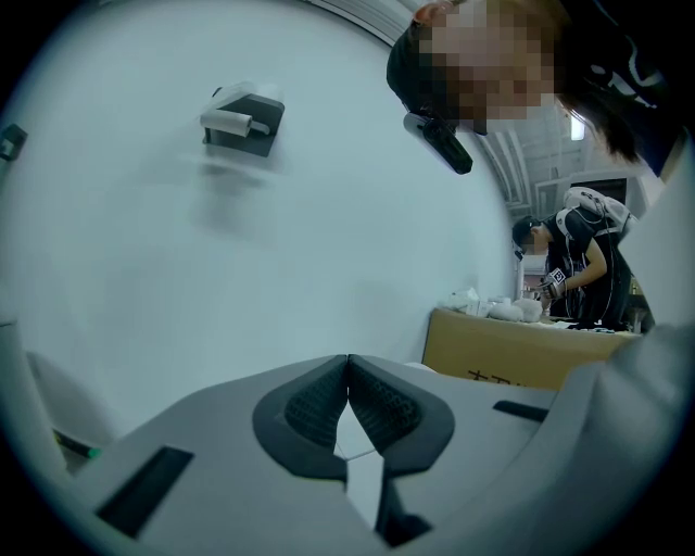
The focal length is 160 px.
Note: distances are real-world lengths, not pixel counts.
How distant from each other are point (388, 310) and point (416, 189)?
1.680 ft

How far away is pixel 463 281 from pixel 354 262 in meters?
0.759

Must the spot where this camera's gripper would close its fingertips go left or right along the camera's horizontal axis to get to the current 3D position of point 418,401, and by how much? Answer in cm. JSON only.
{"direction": "right", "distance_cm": 2.2}

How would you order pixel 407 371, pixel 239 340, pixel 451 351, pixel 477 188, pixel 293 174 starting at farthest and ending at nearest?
pixel 477 188
pixel 451 351
pixel 293 174
pixel 239 340
pixel 407 371

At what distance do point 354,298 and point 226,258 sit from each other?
35.4 cm

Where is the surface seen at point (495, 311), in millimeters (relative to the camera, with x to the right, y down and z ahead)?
(595, 142, 524)

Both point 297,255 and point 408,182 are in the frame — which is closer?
point 297,255

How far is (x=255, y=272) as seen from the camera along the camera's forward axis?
0.353 meters

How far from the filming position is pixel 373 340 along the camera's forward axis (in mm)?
531

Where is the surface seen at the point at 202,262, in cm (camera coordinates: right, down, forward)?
(-32.2, -3.1, 29.3)

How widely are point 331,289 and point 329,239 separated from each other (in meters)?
0.138

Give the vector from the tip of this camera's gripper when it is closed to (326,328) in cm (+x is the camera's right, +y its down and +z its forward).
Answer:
(-6.9, 9.4, 33.6)

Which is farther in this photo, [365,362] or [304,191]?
[304,191]

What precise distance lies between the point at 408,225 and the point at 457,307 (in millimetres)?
431

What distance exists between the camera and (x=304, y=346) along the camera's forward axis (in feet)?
1.364

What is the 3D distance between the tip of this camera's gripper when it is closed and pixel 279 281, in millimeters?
325

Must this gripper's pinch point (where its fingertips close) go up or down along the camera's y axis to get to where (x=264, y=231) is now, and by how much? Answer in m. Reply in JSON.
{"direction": "up", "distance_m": 0.159}

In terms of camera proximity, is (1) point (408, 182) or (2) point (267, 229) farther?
(1) point (408, 182)

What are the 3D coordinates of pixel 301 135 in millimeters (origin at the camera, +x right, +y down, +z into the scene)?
(-136, -411, 381)

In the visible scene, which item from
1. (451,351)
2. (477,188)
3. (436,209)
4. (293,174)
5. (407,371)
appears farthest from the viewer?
(477,188)

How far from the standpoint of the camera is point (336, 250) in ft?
1.482

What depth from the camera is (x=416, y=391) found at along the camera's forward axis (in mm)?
62

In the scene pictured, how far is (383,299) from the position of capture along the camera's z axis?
1.789 feet

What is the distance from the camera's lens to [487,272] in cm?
110.1

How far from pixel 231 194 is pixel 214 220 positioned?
7.3 centimetres

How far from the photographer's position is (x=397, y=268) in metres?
0.572

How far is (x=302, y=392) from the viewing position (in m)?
0.066
